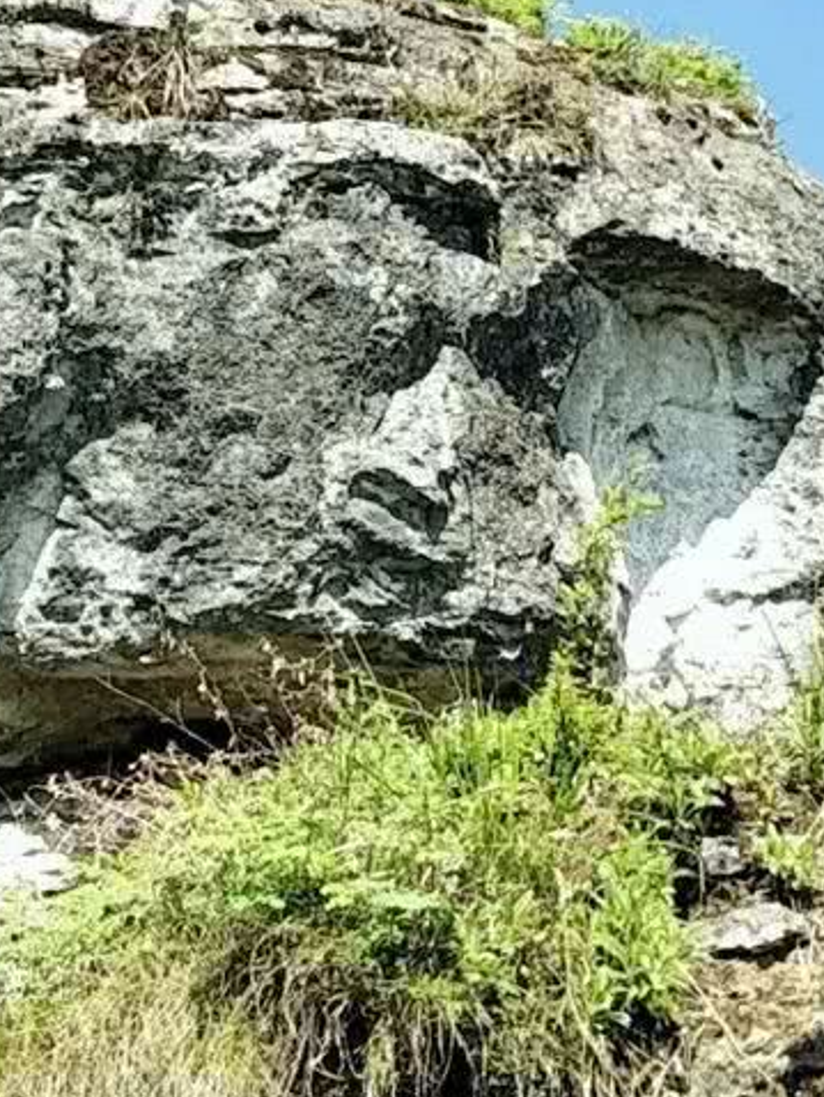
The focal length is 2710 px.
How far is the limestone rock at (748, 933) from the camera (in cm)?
744.1
